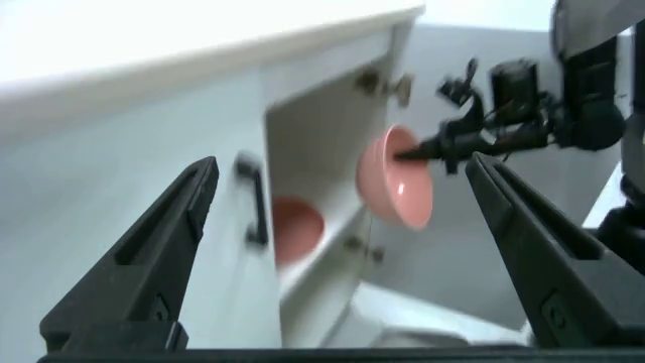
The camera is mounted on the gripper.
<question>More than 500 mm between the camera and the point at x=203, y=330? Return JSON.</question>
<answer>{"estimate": false}</answer>
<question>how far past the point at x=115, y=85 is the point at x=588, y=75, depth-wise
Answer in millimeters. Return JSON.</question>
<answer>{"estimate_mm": 242}</answer>
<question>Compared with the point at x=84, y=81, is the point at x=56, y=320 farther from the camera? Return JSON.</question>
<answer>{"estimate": false}</answer>
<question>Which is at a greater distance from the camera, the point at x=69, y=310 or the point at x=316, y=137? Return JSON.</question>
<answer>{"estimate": "point at x=316, y=137"}</answer>
